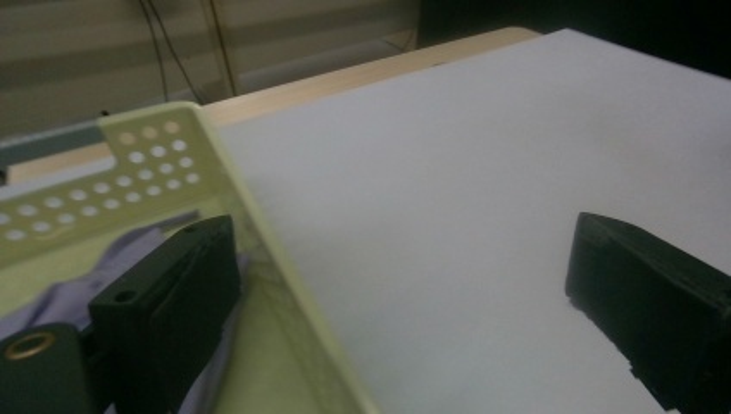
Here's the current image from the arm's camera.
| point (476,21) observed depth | 51.3 in |
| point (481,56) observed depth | 21.4 in |
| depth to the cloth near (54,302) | 6.9 in |
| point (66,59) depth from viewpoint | 43.2 in |
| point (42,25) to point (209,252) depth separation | 37.3 in |
